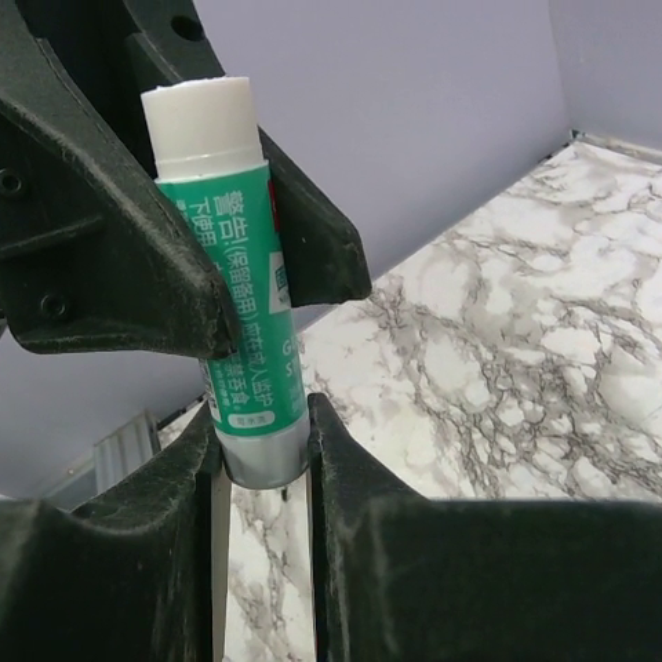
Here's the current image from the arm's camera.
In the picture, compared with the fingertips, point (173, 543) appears lower.
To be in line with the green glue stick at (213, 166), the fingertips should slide 0.008 m left.
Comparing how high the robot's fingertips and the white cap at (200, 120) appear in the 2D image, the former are lower.
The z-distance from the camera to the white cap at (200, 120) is 0.084 m.
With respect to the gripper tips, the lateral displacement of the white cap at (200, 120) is 0.009 m left.
